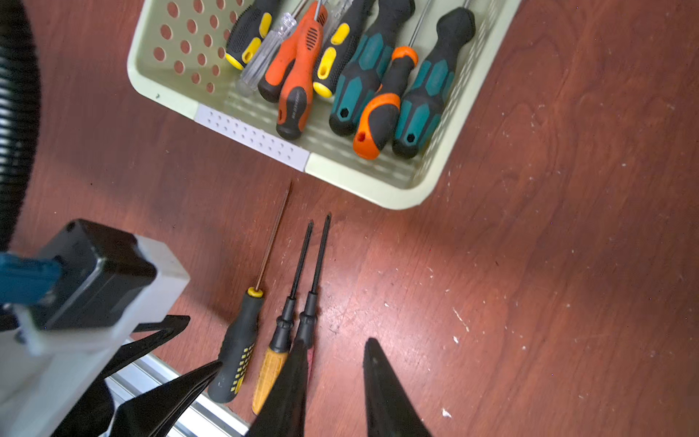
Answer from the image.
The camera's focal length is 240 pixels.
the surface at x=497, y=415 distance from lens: 187 mm
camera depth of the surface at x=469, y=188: 191 mm
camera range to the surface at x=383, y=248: 206 mm
